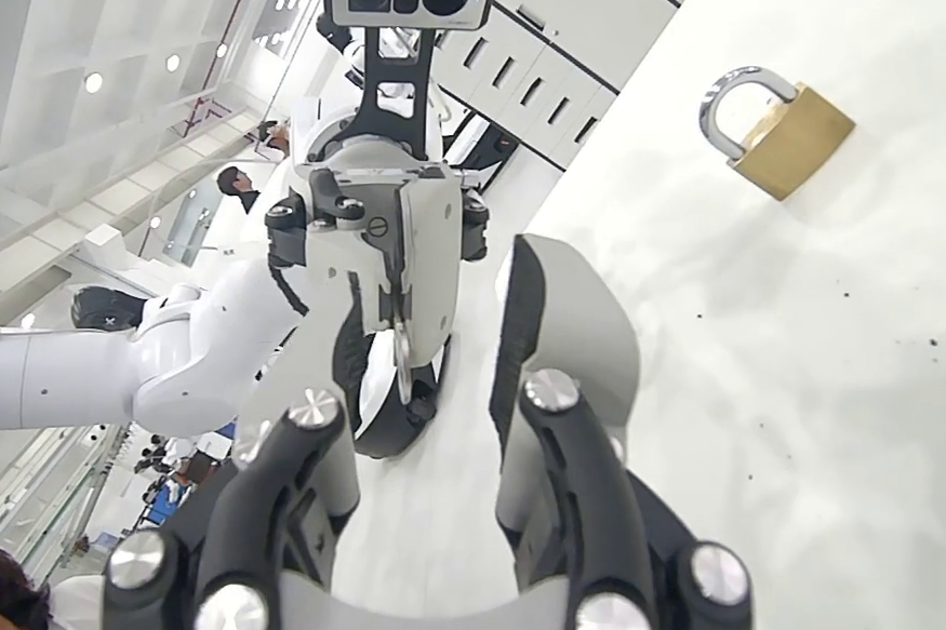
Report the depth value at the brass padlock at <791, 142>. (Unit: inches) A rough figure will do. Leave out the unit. 9
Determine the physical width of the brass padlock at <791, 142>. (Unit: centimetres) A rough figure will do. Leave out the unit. 6
